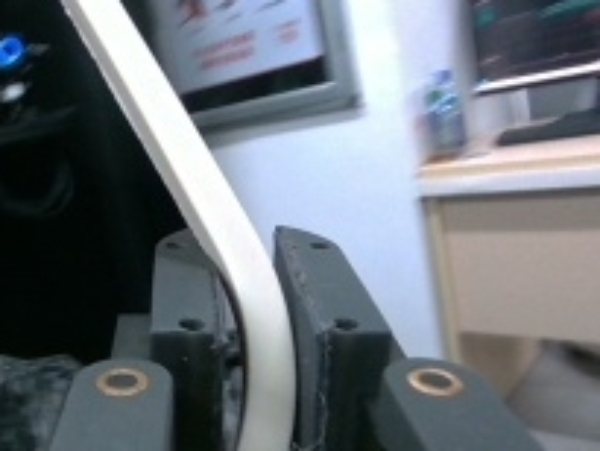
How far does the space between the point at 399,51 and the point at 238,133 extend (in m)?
0.524

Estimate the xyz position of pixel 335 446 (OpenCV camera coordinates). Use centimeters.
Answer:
(0.4, 3.0, 8.6)

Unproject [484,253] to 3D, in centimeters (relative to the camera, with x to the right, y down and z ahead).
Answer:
(41.9, 6.6, 157.7)

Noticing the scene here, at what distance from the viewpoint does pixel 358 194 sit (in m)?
1.688

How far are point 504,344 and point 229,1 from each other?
1226 millimetres

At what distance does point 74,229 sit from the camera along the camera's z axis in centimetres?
172.4

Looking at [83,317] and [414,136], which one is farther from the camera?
[83,317]

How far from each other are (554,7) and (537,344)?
3.370 feet

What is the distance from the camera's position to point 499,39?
1.801 meters

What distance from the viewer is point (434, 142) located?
1.628 m

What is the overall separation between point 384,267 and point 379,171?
255mm

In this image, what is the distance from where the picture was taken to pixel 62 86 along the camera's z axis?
1656 millimetres

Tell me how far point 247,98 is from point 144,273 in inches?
22.07

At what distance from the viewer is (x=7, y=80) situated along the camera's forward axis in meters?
1.542

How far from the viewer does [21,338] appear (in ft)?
5.247

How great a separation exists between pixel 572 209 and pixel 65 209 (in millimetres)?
1238

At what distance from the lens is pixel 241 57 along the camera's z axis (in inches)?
68.20

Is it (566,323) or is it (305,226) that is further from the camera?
(305,226)

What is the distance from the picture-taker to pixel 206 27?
1.754m

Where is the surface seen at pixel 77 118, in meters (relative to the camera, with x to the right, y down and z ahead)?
(-0.602, -0.291, 1.658)
